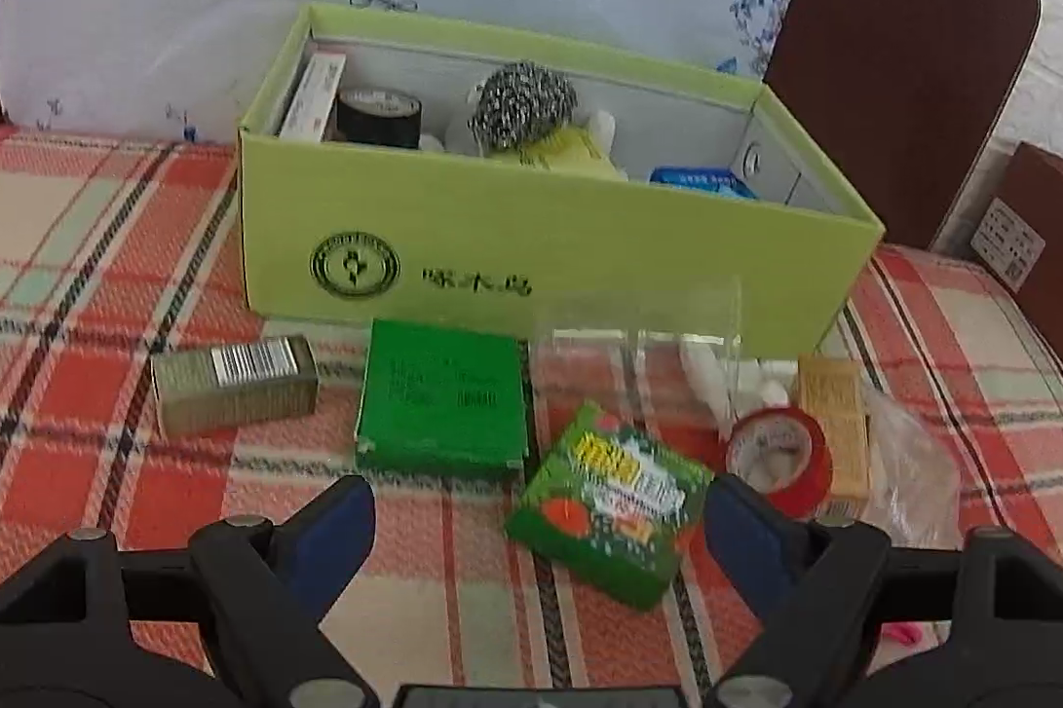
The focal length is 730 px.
**Question:** Real dimensions only: which is smaller, the lime-green open box seen at (550, 237) or the green printed packet?
**Answer:** the green printed packet

**Question:** To bring the lime-green open box seen at (550, 237) over to the green printed packet, does the robot need to move it down or up in the image?
**Answer:** down

**Question:** To drag the red tape roll across to the lime-green open box seen at (550, 237), does it go up or down in the image?
**Answer:** up

**Question:** The flat green box seen at (444, 397) is fixed in place; which horizontal direction should the green printed packet be shifted to reach it?
**Answer:** left

**Question:** Keeping the red tape roll where it is, which way must the green printed packet be moved to reach it, right or left?
**Answer:** right

**Question:** To end up at the grey staple box seen at (235, 385), should the lime-green open box seen at (550, 237) be nudged left or right?
**Answer:** left

**Question:** which way does the green printed packet move in the image to get to the grey staple box seen at (235, 385), up or down?
**Answer:** up

**Question:** Image-space vertical direction needed to move the green printed packet onto the flat green box seen at (444, 397): up or down?
**Answer:** up

